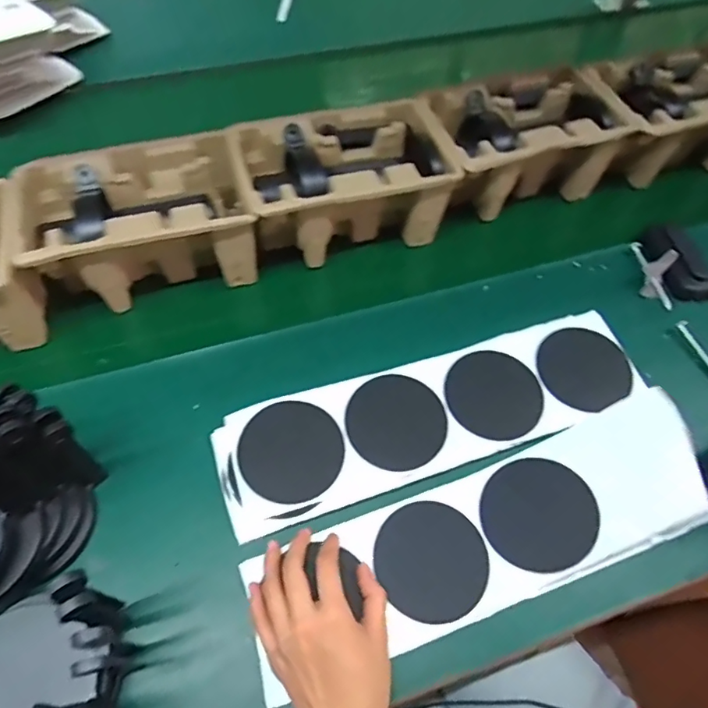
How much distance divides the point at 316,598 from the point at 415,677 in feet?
0.333

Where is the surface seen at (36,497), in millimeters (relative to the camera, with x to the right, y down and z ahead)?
(-247, 111, 409)

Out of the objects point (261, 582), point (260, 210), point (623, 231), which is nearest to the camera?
point (261, 582)

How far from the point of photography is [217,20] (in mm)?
1023

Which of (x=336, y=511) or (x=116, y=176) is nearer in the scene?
(x=336, y=511)

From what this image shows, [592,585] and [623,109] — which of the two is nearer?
[592,585]

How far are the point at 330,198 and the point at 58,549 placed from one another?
15.48 inches

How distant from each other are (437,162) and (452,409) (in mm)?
275

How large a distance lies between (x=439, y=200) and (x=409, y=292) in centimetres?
13.7

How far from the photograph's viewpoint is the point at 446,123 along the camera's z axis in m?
0.649

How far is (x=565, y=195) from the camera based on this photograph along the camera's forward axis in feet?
2.293

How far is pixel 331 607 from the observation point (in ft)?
1.226

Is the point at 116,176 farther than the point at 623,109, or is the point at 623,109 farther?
the point at 623,109

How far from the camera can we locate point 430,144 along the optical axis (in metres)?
0.592

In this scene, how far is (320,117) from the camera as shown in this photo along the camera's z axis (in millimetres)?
604

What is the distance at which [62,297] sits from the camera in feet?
1.886

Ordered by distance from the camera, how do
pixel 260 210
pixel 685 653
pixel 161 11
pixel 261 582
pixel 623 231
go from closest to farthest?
pixel 261 582
pixel 260 210
pixel 623 231
pixel 685 653
pixel 161 11

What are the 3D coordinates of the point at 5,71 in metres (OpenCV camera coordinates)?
(-0.469, -0.380, 0.708)

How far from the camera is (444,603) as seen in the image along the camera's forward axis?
0.421 metres

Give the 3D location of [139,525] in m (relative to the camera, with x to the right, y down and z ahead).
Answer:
(-0.185, 0.148, 0.454)

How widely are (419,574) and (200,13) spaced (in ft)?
3.492

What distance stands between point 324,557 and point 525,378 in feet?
0.873

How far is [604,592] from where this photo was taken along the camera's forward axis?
43.9 cm
